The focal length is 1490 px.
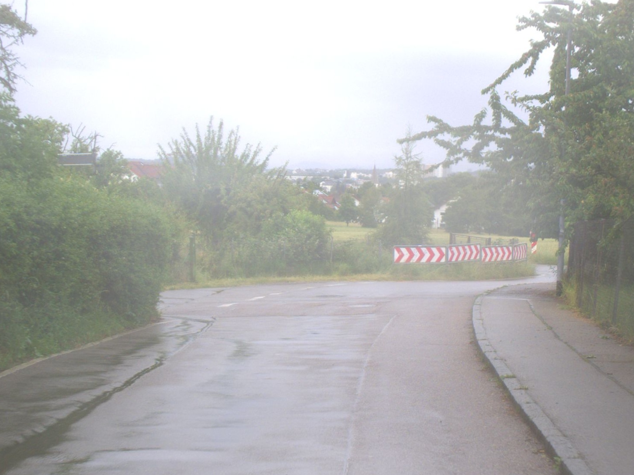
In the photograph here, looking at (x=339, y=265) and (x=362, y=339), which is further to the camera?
(x=339, y=265)

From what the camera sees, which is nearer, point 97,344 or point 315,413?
point 315,413

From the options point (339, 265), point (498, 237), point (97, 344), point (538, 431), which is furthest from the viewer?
point (498, 237)

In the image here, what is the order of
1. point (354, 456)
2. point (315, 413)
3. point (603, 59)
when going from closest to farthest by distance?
point (354, 456), point (315, 413), point (603, 59)

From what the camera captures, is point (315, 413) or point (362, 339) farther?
point (362, 339)

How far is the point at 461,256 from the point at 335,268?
497 cm

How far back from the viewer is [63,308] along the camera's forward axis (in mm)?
17003

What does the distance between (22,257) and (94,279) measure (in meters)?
3.16

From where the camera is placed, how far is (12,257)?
15.0 metres

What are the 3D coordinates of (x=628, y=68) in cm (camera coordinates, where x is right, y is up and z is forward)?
(667, 360, 3208)

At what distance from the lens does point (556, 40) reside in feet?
108

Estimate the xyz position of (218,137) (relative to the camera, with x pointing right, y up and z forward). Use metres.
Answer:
(-4.68, 4.72, 70.39)

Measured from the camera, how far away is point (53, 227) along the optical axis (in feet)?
52.8

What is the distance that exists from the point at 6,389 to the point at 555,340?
7.98m

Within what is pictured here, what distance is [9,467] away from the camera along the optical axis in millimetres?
9094

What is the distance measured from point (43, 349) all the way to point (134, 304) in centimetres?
568

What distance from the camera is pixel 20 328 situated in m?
15.6

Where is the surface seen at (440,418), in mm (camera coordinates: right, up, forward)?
(978, -1421, 11746)

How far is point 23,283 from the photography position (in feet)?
50.4

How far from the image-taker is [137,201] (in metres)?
20.7

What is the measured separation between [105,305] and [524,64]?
15.7 metres

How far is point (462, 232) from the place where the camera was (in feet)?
173

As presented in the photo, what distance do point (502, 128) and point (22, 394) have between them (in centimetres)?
2219
